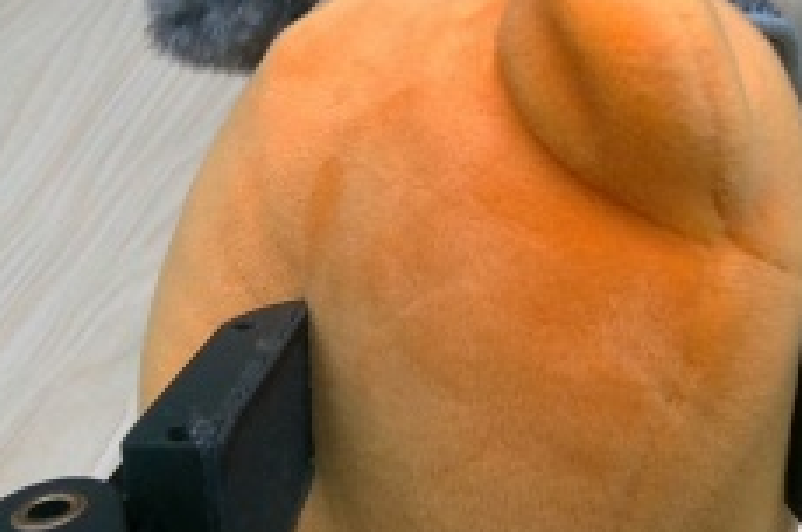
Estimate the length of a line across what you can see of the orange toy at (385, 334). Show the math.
Actual size ≈ 8.6 cm
Edge pixels: (148, 334), (800, 334)
Size in pixels = 800 - 148 = 652 px
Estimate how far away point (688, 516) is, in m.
0.079
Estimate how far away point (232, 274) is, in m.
0.097
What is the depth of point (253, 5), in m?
0.162
